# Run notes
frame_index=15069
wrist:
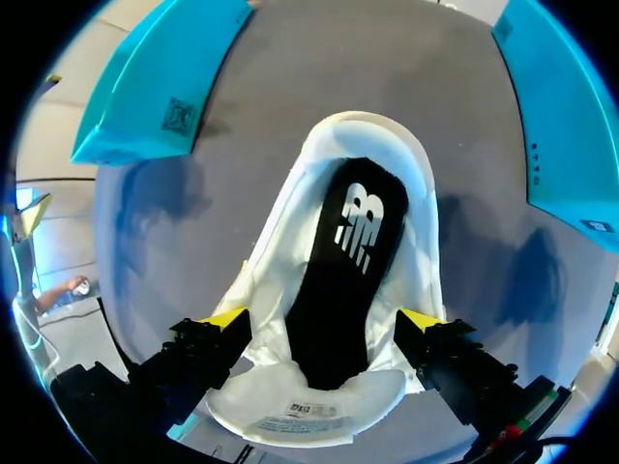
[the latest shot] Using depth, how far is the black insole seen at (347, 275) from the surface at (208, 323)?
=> 9.4 cm
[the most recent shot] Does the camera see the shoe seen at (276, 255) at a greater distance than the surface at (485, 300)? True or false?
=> false
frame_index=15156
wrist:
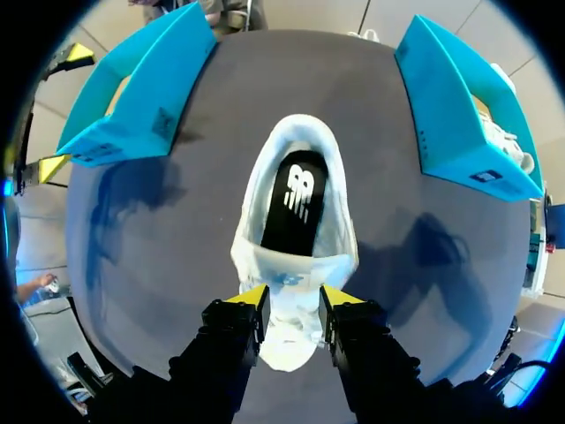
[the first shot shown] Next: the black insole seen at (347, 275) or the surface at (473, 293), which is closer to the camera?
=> the black insole seen at (347, 275)
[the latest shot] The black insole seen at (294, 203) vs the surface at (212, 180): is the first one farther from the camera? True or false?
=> false
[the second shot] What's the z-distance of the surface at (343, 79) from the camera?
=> 24.8 cm
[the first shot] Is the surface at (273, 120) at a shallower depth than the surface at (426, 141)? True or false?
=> false
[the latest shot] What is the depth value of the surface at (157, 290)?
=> 23.7 cm
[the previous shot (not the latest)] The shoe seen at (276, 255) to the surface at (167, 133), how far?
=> 20.3 cm
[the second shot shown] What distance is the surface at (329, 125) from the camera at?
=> 24.5 cm
